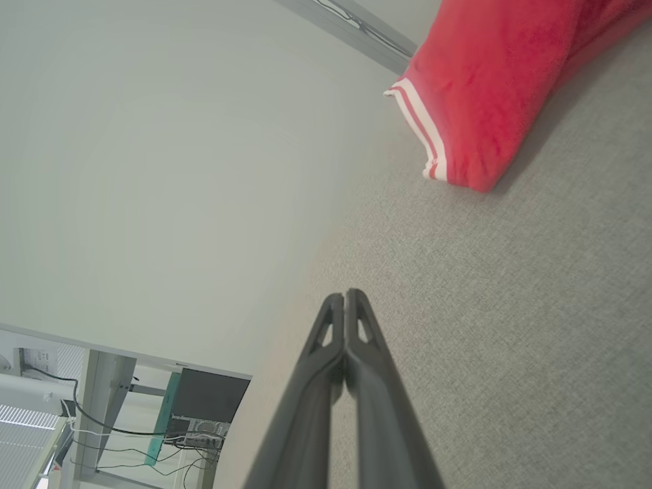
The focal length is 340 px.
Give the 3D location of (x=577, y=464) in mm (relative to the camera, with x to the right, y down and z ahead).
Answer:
(98, 86, 123)

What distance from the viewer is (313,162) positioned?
74.5 cm

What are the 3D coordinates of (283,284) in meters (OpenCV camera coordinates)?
(-0.110, 0.106, 0.883)

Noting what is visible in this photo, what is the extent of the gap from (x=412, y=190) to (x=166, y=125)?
57.7 centimetres

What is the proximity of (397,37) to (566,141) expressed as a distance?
0.592 metres

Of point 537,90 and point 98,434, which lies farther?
point 98,434

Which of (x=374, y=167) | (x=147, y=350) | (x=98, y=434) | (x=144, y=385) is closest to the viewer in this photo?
(x=374, y=167)

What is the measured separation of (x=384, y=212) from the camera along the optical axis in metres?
0.311

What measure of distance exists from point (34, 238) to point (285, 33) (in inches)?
25.85

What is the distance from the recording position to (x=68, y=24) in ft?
1.795

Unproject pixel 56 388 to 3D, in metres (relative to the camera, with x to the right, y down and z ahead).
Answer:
(-0.898, 0.482, 1.130)

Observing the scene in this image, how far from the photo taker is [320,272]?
429 millimetres

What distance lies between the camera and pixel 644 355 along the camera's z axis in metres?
0.113

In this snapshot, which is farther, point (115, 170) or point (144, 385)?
point (144, 385)

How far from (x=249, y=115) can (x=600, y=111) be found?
2.086 ft

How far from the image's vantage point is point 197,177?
2.385 ft

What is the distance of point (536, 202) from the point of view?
0.169m

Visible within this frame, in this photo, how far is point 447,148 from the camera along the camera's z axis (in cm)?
20.3

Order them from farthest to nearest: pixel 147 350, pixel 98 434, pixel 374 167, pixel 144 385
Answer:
pixel 144 385
pixel 98 434
pixel 147 350
pixel 374 167

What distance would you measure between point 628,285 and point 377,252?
0.187 metres

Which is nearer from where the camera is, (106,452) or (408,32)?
(408,32)

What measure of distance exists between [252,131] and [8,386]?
1.186 metres

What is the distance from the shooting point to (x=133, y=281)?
0.804 meters
